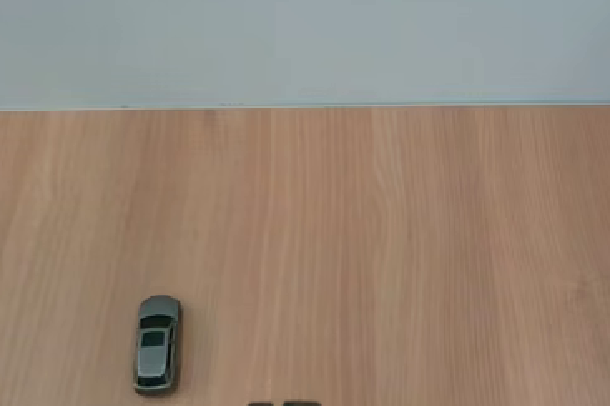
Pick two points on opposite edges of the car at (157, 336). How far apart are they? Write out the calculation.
True size ≈ 6.7 cm
Endpoints: (155, 394), (160, 294)
Size in the image = √((160 − 155)² + (394 − 294)²) = 100 px
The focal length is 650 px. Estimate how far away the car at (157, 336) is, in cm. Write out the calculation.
Distance = focal length × true size ÷ size in the image = 650 × 6.7 ÷ 100 = 43.5 cm
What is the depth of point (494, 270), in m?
0.448
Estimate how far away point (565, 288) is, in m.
0.440
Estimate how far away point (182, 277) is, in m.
0.450
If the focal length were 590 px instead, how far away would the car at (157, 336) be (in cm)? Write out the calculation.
Distance = focal length × true size ÷ size in the image = 590 × 6.7 ÷ 100 = 39.5 cm
